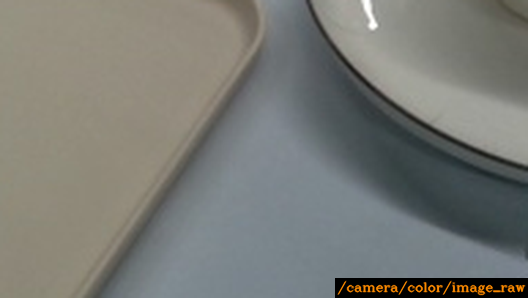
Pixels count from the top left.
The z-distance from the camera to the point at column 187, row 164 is 20.7 centimeters.
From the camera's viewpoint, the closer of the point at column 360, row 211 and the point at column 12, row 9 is the point at column 360, row 211.
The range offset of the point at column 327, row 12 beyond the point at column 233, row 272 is 3.7 centimeters.
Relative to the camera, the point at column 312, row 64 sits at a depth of 23.6 centimeters.
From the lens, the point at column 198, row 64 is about 23.2 centimeters away.
